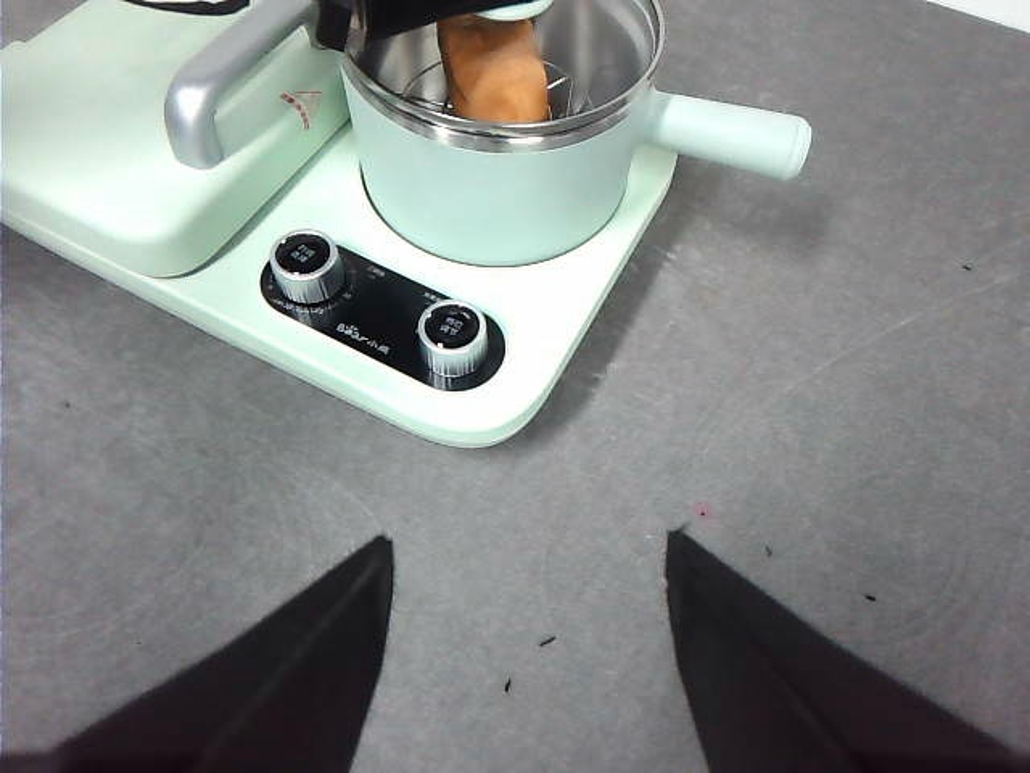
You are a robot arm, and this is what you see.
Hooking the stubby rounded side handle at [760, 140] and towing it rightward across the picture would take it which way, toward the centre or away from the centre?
away from the centre
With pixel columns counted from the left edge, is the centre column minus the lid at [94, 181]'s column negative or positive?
positive
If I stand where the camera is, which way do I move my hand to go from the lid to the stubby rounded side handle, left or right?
right
